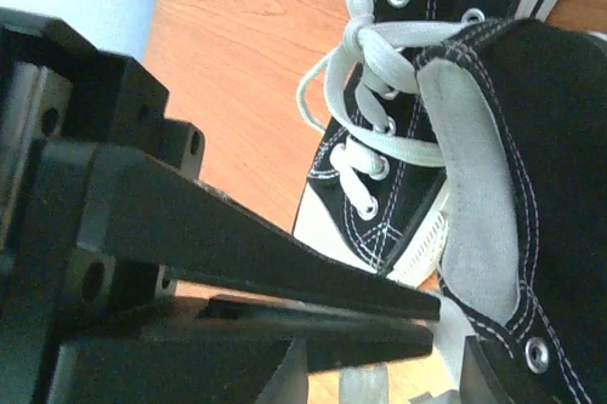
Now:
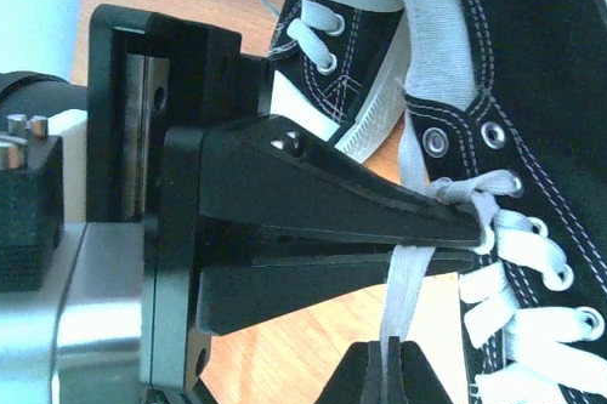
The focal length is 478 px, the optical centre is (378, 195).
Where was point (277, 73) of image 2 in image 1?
[315, 195]
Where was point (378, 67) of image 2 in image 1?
[421, 218]
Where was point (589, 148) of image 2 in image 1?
out of view
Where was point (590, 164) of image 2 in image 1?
out of view
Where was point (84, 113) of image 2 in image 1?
hidden
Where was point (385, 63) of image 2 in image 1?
[429, 215]
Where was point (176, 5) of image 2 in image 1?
[230, 80]
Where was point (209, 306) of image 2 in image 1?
out of view
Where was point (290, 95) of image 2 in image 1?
[328, 228]
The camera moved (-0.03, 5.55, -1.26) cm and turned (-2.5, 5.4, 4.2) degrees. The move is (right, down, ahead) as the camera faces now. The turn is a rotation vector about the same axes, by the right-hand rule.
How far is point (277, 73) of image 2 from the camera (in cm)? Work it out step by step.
Match in image 1: (315, 195)
Lens distortion: small
Corrected for the turn = (315, 195) rotated by (2.5, -5.4, -4.2) degrees = (268, 180)
Parallax in y = 180 - 73 = 107 px
Pixels from centre = 180 - 195 = -15 px
Depth = (focal length * move down - pixels from centre * move ahead) / parallax = (478 * 5.55 - (-15) * (-1.26)) / 107 = (2652.9 - 18.9) / 107 = 2634 / 107 = 24.6 cm
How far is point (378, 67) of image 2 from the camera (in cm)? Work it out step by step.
Match in image 1: (421, 218)
Lens distortion: small
Corrected for the turn = (421, 218) rotated by (2.5, -5.4, -4.2) degrees = (377, 196)
Parallax in y = 196 - 67 = 129 px
Pixels from centre = 196 - 195 = 1 px
Depth = (focal length * move down - pixels from centre * move ahead) / parallax = (478 * 5.55 - 1 * (-1.26)) / 129 = (2652.9 - (-1.26)) / 129 = 2654.16 / 129 = 20.6 cm
